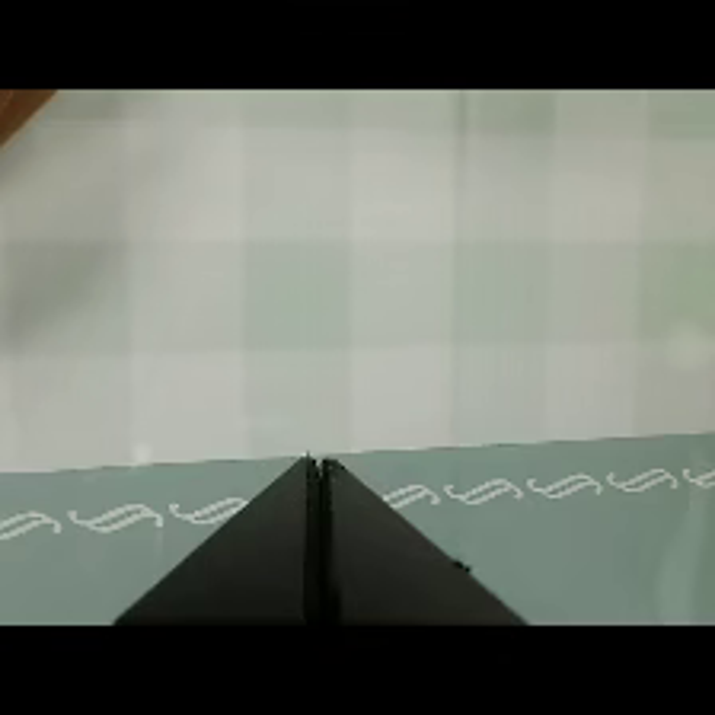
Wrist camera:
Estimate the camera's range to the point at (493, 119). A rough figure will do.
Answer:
roughly 29 cm
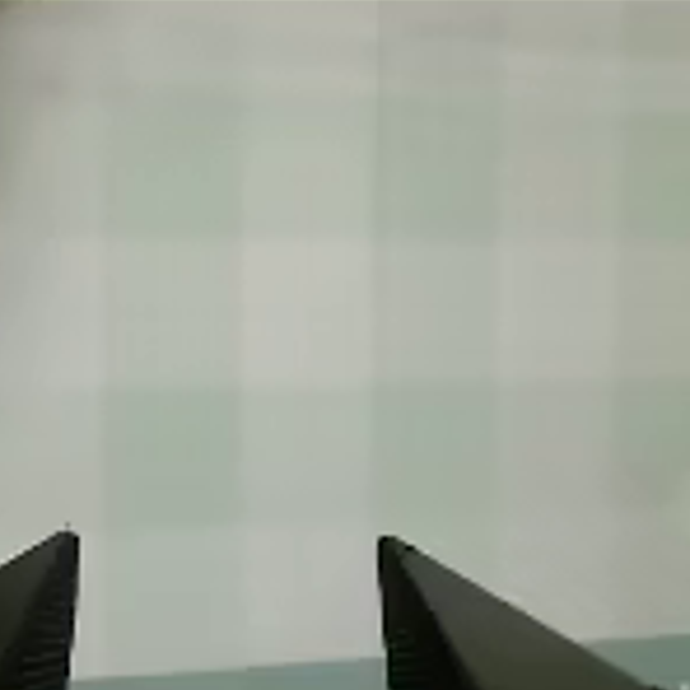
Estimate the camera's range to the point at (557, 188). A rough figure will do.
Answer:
roughly 36 cm
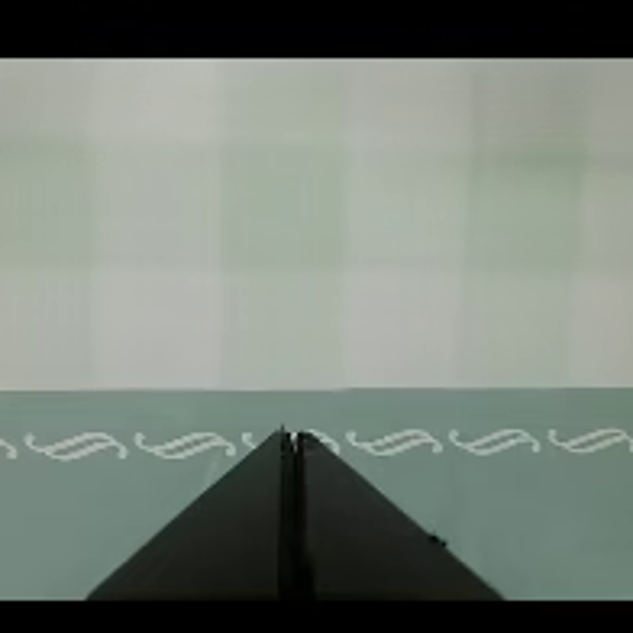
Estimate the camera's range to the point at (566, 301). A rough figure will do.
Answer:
roughly 27 cm
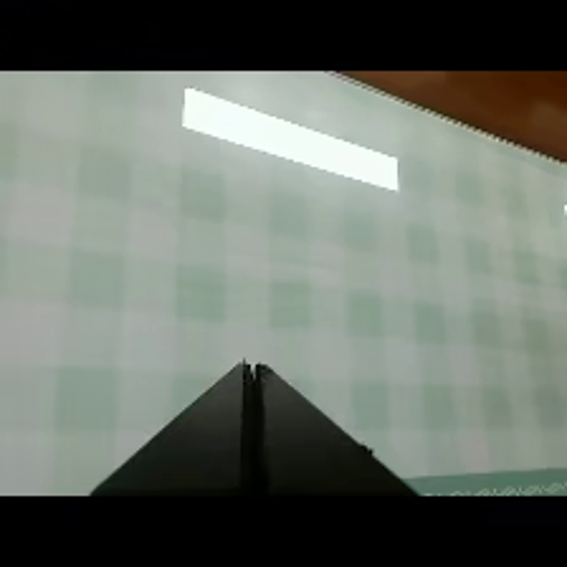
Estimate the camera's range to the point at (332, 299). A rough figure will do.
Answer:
roughly 51 cm
